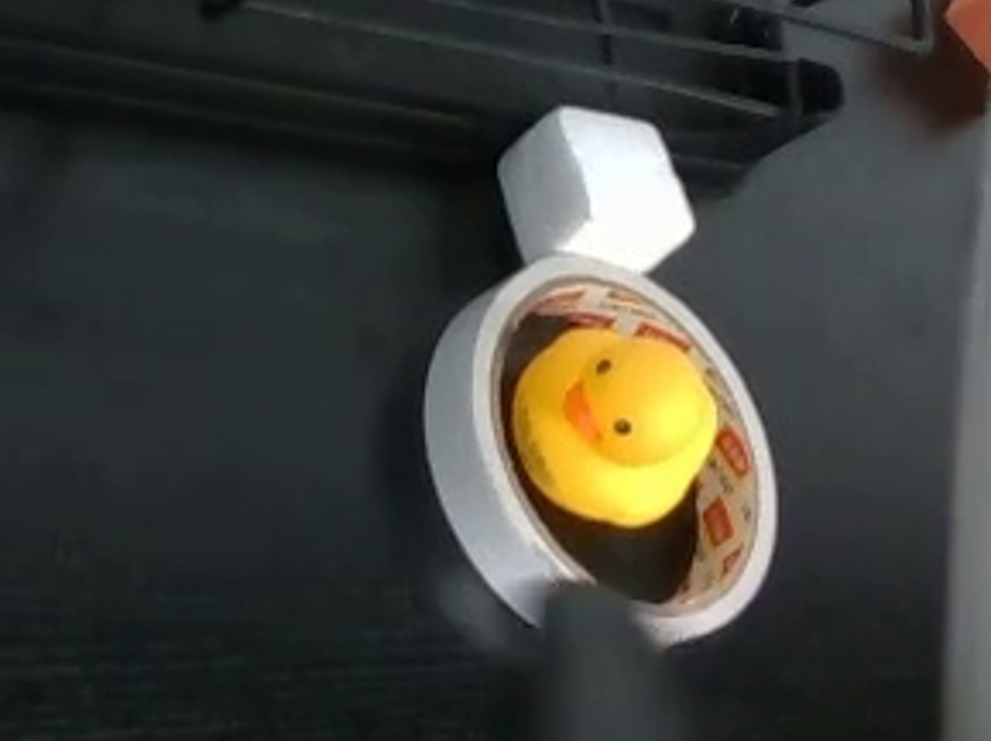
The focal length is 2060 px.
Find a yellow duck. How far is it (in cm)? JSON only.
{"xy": [615, 413], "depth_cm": 49.1}
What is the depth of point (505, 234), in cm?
54.4
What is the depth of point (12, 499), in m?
0.43
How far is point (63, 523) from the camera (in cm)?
43.4
